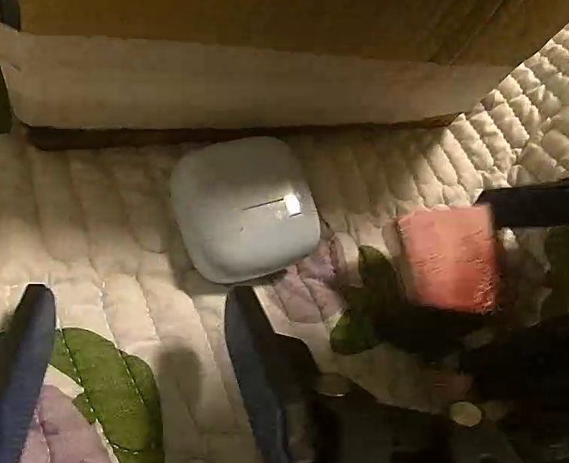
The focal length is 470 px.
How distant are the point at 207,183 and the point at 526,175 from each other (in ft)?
0.561

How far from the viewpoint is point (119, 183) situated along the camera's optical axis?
0.507ft

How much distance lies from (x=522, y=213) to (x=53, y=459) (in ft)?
0.648

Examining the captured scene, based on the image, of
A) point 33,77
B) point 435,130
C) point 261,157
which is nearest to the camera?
point 33,77

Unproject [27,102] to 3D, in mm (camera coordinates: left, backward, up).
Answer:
(77, -121, 39)

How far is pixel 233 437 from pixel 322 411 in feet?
0.206

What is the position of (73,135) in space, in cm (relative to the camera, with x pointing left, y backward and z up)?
(7.1, -14.5, 3.3)

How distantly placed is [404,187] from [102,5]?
15.9 centimetres

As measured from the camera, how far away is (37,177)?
0.139 metres

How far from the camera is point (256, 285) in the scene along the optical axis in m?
0.165

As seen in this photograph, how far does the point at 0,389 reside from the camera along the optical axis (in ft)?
0.225

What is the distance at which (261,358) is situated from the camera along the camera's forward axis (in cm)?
9.4

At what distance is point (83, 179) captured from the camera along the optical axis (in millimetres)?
148

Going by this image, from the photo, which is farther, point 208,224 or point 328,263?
point 328,263

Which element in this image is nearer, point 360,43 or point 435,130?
point 360,43

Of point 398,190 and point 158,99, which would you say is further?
point 398,190

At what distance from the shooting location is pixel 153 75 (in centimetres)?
12.3

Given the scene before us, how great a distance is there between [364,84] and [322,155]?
0.046 meters

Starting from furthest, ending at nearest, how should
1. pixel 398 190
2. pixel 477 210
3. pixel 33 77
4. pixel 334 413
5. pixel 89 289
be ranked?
pixel 398 190, pixel 477 210, pixel 89 289, pixel 33 77, pixel 334 413

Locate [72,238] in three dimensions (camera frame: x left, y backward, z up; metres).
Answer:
(0.067, -0.137, -0.003)

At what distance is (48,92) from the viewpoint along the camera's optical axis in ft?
0.384

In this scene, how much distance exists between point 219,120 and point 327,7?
2.35 inches

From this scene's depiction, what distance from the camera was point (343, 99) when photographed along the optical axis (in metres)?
0.166
